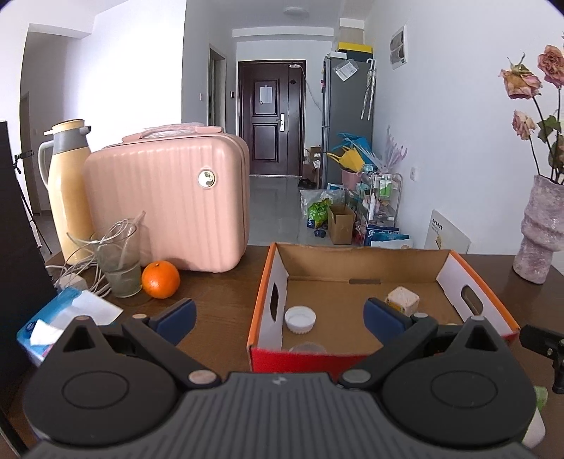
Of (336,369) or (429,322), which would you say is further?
(336,369)

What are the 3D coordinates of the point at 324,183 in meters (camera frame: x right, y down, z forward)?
(0.517, -0.613, 3.043)

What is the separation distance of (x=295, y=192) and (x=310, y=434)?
382.6 centimetres

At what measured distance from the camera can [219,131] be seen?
1.419ft

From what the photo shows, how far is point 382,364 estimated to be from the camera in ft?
0.209

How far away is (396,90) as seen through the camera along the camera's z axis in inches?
72.57

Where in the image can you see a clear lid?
(306,348)

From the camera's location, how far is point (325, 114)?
8.819 feet

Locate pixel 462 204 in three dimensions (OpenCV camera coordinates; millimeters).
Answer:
(896, -154, 1071)

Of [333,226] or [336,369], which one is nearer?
[336,369]

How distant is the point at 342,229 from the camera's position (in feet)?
7.304

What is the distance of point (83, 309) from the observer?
264 mm

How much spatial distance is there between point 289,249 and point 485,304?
1.074 ft

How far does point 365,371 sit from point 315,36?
15.662 feet

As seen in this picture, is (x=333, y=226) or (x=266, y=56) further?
(x=266, y=56)

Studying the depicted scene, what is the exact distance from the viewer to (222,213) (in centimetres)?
40.2

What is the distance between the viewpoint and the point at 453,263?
1.288 ft

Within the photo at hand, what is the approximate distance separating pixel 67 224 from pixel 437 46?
189.2 cm
